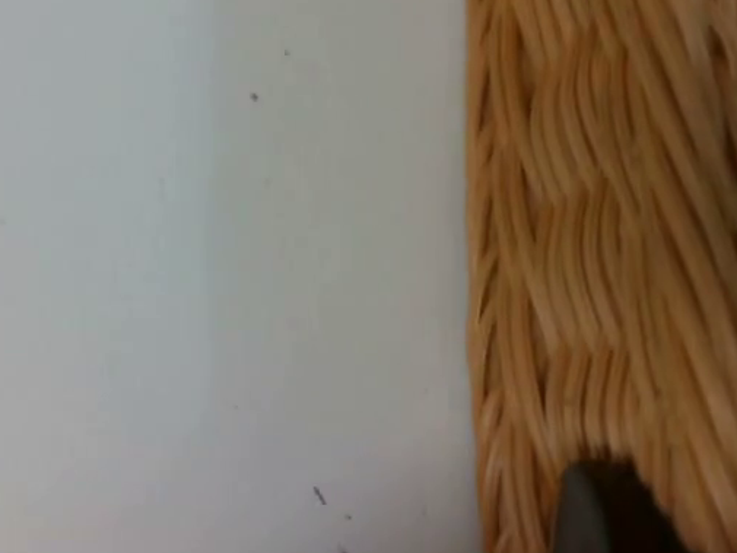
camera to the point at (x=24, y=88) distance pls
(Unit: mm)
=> 147
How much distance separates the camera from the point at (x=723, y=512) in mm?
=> 106
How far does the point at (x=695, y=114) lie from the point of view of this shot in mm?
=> 117
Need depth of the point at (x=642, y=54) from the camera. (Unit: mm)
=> 122
